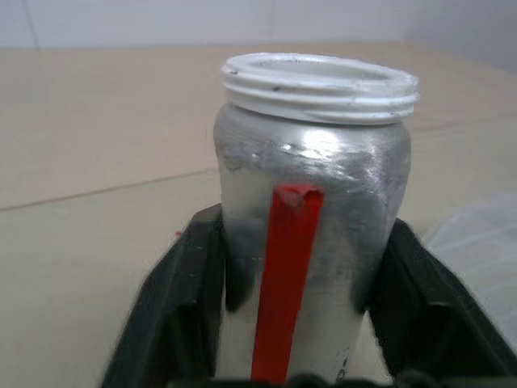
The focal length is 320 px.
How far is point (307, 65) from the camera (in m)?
0.078
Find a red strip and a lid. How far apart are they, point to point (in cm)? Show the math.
Red strip: pixel (296, 205), depth ≈ 5.9 cm
Lid: pixel (299, 86), depth ≈ 5.7 cm
Difference in the image plane ≈ 2.1 cm
Depth difference = 5.9 − 5.7 = 0.2 cm
Total distance = √(difference in the image plane² + depth difference²) = √(2.1² + 0.2²) = 2.1 cm
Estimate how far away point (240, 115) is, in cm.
6.4
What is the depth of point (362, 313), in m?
0.081
